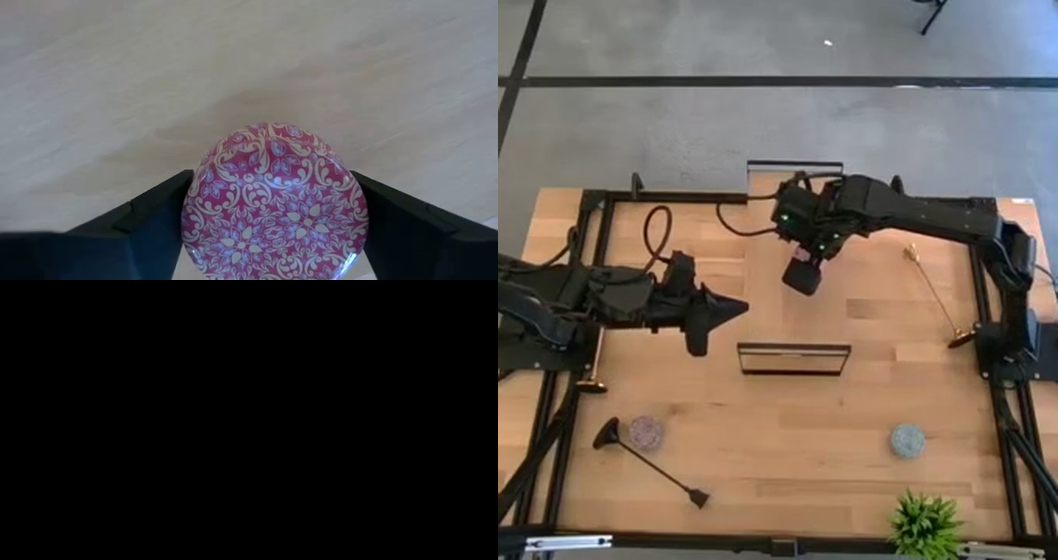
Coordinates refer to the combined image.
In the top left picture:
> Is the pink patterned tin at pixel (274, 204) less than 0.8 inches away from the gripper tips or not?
Nope.
